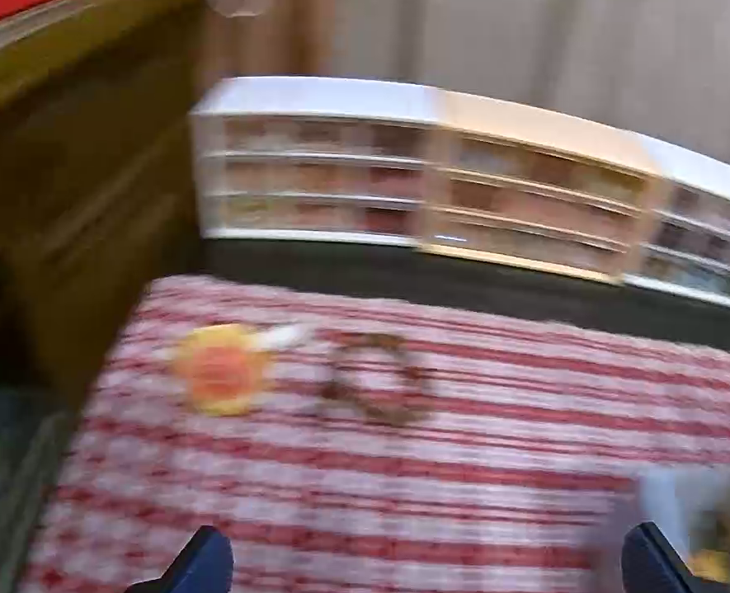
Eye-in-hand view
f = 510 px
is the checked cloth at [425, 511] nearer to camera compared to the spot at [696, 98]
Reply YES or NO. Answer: YES.
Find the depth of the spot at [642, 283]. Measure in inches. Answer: 16.5 inches.
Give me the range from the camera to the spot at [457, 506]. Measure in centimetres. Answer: 24.4 centimetres.
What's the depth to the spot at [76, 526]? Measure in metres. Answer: 0.219 metres.
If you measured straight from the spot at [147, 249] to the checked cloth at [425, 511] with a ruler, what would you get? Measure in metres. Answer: 0.492 metres.
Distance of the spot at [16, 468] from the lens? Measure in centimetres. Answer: 37.3 centimetres.
